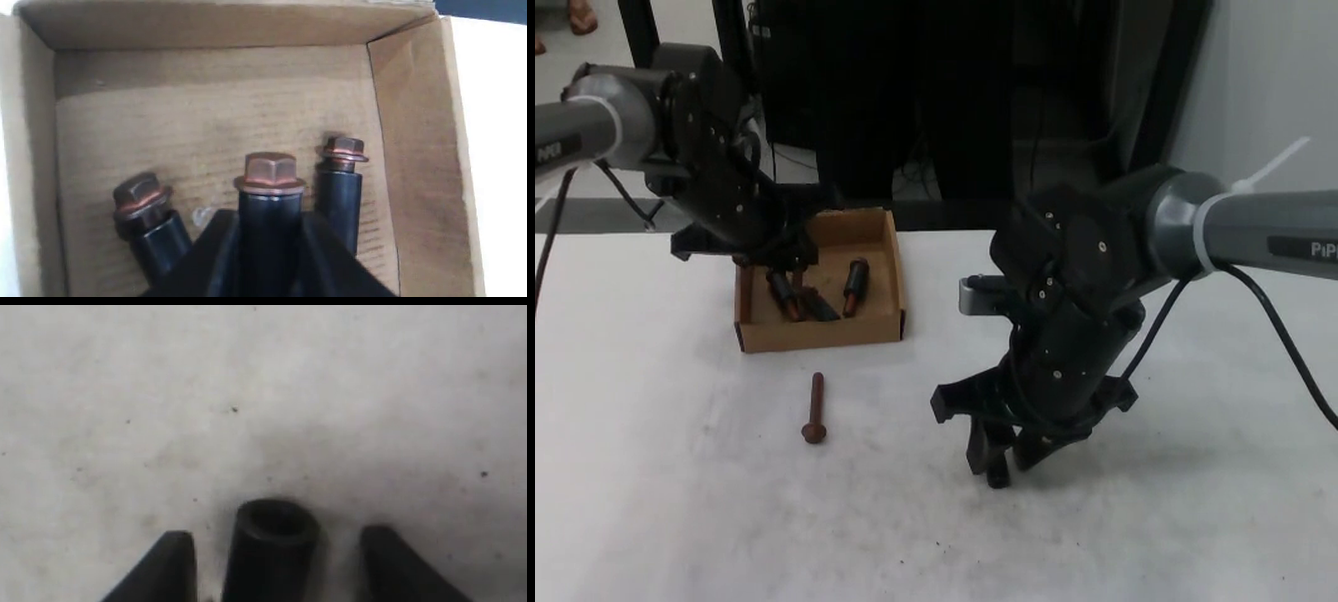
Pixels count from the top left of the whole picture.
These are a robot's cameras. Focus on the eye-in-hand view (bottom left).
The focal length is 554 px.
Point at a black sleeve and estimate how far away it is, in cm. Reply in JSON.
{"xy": [268, 586], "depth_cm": 11.7}
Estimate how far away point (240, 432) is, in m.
0.124
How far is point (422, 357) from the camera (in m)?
0.109
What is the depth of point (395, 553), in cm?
10.1
